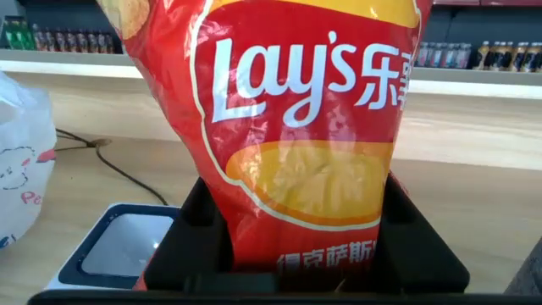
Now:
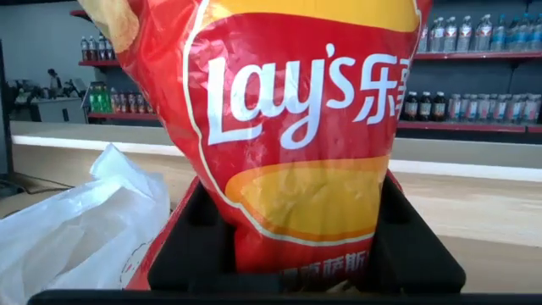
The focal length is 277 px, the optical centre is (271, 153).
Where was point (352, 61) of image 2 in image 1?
moved
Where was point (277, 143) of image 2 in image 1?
moved
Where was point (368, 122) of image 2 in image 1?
moved
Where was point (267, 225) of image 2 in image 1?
moved
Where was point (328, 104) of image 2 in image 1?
moved
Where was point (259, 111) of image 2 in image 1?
moved
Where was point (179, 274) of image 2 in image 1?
on the gripper
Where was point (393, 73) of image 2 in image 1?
on the gripper
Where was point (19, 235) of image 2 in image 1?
out of view
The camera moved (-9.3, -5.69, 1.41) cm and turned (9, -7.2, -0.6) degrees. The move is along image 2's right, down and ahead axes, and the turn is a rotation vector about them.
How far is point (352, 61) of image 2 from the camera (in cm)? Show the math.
In image 1: it moved, so can't triangulate
Depth by eye: about 6.4 cm
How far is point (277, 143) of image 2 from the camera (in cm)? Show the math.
In image 1: it moved, so can't triangulate
Depth by eye: about 6.5 cm
